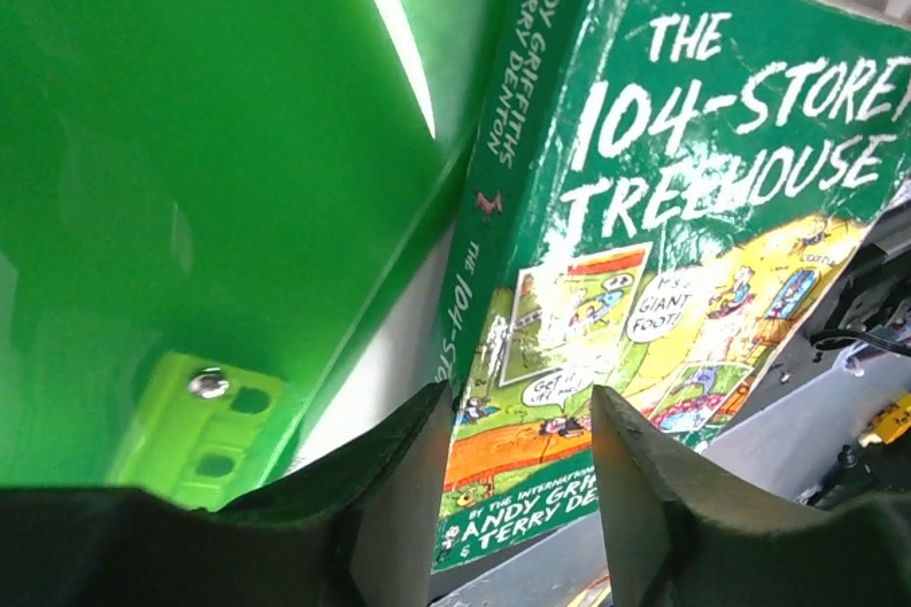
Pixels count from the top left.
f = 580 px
| end effector advance needed to reach the book at (707, 130) | 3.5 centimeters |
| the book at (707, 130) left or right of hand | right |
